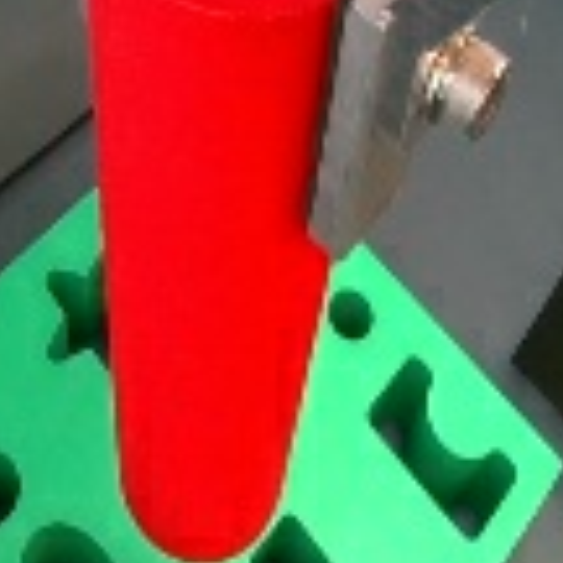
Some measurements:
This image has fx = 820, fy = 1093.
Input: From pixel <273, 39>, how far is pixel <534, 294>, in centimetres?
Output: 39.6
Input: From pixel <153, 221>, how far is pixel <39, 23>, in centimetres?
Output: 33.9
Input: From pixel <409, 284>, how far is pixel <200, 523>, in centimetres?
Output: 27.9
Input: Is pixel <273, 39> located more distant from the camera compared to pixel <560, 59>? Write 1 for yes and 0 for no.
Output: 0
